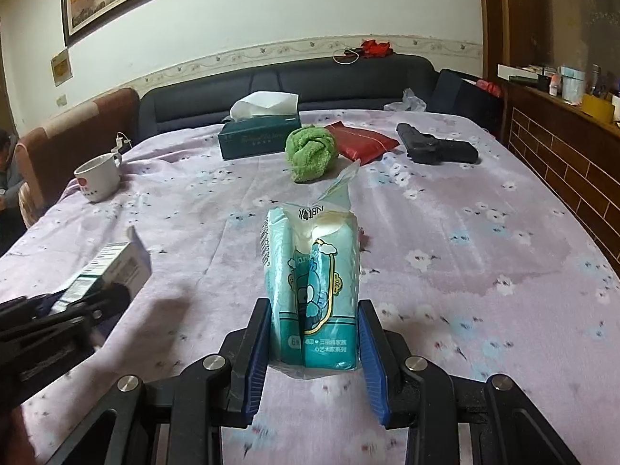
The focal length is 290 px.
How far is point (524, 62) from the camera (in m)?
0.852
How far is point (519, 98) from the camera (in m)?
0.847
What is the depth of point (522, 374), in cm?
13.8
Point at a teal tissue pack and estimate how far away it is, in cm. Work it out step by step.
Position in the image: (312, 279)
Endpoints: (263, 269), (359, 267)
Size in pixels = sqrt((359 - 263)^2 + (269 - 267)^2) = 96 px
Actual size ≈ 3.7 cm
Depth = focal length * actual size / size in pixels = 290 * 3.7 / 96 = 11.2 cm
